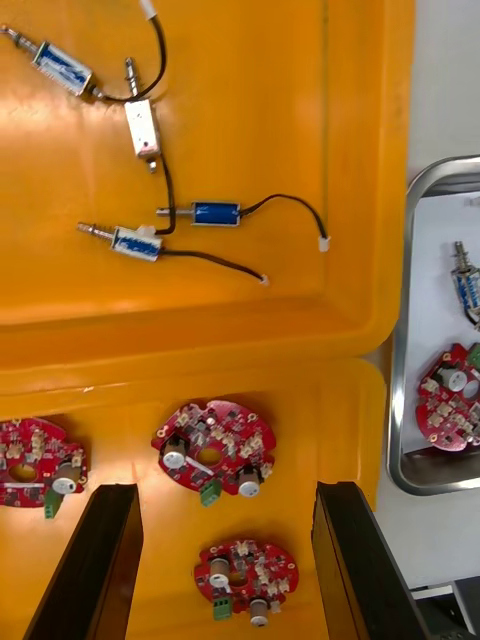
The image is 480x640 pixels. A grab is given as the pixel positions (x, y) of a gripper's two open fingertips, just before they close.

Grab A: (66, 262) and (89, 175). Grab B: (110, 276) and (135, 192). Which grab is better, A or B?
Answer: B

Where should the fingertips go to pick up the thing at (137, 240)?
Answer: [[120, 267], [134, 206]]

